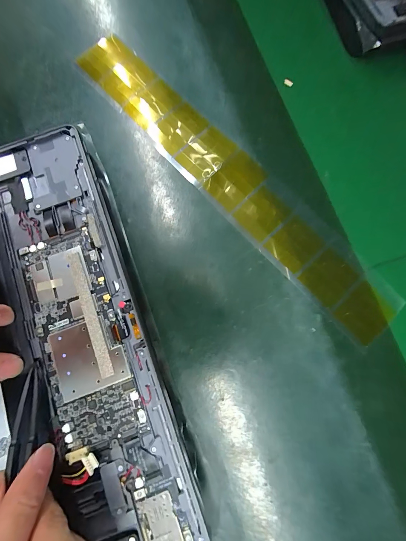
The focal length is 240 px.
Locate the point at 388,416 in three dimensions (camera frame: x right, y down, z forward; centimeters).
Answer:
(11.3, 8.8, 14.4)

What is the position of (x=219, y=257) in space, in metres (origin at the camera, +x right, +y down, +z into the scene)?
(0.012, -0.009, 0.172)

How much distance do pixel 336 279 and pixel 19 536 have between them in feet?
0.65

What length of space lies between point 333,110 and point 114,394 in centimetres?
48.0

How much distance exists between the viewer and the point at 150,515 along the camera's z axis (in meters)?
0.12

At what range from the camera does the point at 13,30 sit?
226 millimetres

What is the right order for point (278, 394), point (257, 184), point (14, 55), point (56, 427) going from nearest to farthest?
point (56, 427)
point (278, 394)
point (257, 184)
point (14, 55)

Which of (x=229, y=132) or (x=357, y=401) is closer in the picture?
(x=357, y=401)

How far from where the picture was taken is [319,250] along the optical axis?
168 mm

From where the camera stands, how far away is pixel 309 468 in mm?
144

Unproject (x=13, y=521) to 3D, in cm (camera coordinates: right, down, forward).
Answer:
(-7.1, 9.4, 9.1)

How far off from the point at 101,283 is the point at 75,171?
0.08 m

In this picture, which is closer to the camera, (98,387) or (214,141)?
(98,387)

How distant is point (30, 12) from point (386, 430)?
1.462ft

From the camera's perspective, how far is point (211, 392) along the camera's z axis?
15.4 centimetres

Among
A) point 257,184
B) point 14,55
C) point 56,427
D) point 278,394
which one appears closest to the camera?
point 56,427

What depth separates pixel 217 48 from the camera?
21.1 cm

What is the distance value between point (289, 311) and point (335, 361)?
1.65 inches

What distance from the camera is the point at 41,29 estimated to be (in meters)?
0.22

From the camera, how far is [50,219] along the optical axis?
154mm

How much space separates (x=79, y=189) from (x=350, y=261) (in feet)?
0.62

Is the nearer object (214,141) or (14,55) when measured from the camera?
(214,141)

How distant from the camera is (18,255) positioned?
0.15m
